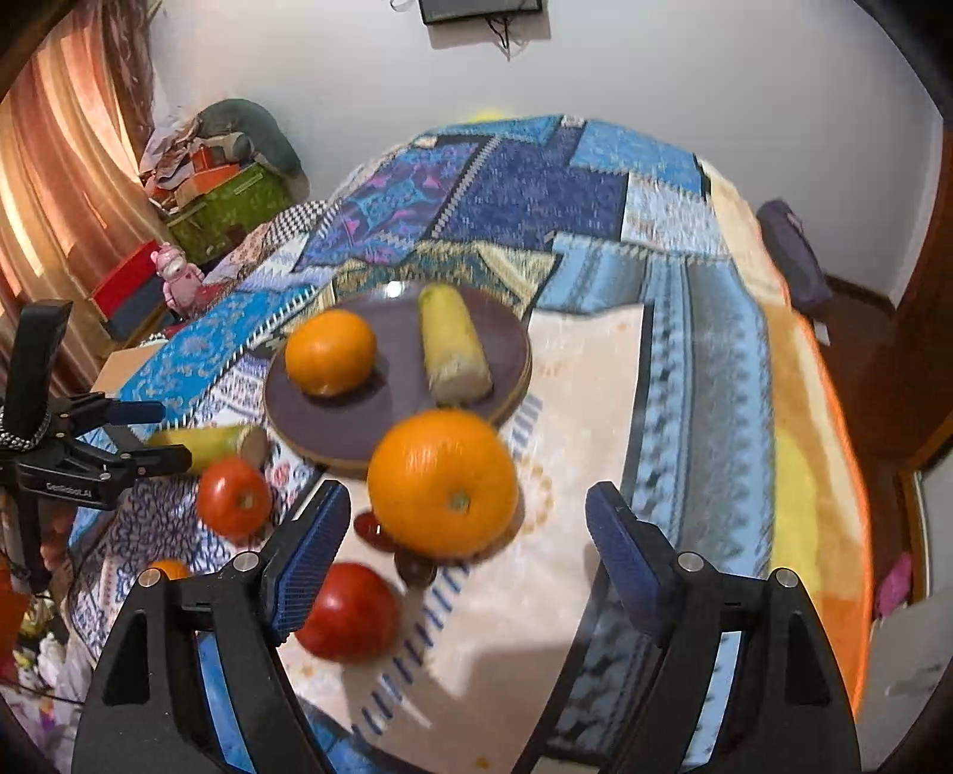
[request] Give your best guess for how wide the large orange located at x=441, y=477 is. Write numbers in words.
[reply] six centimetres
[request] which one closer to camera, the tomato located at x=352, y=624 or the dark round plate?
[reply] the tomato
